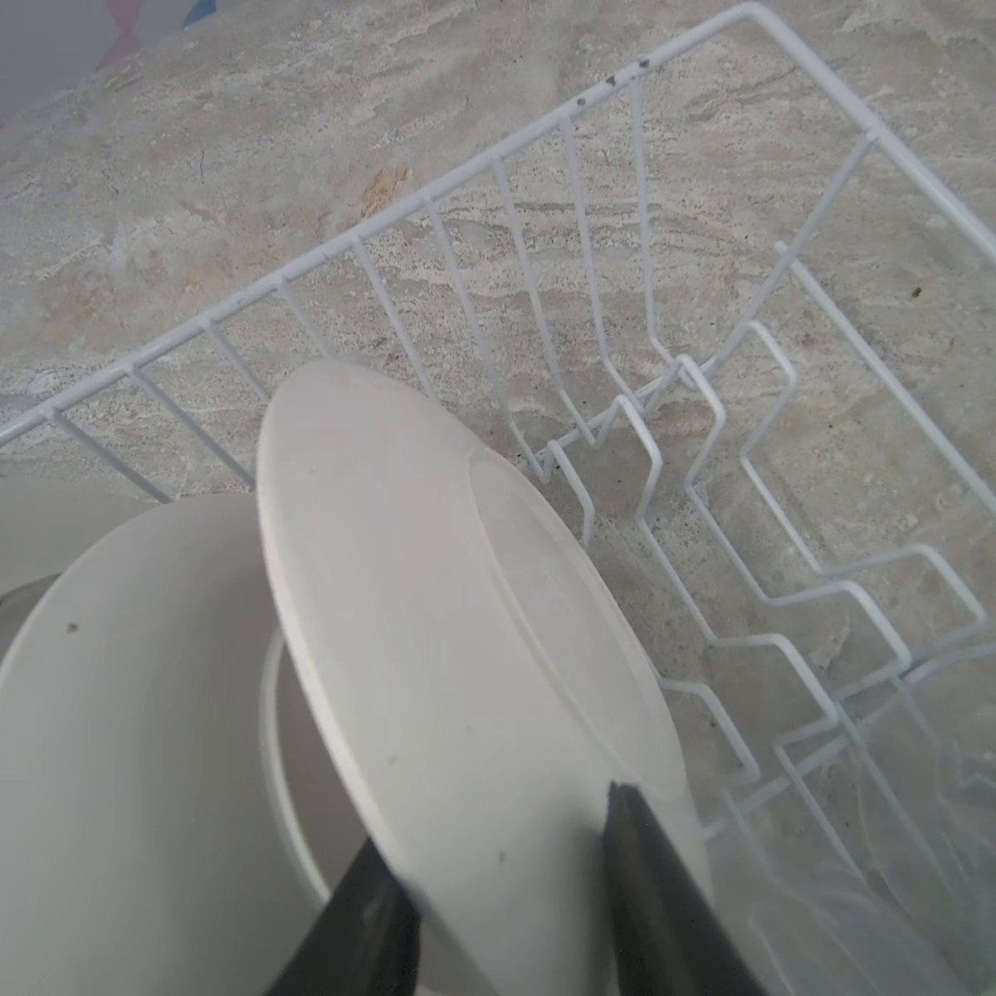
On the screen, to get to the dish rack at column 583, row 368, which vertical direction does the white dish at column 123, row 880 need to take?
up
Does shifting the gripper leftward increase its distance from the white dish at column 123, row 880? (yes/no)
no
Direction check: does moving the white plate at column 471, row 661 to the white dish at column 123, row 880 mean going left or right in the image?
left
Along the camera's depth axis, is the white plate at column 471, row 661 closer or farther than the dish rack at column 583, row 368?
closer
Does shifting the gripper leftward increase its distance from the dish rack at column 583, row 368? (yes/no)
yes
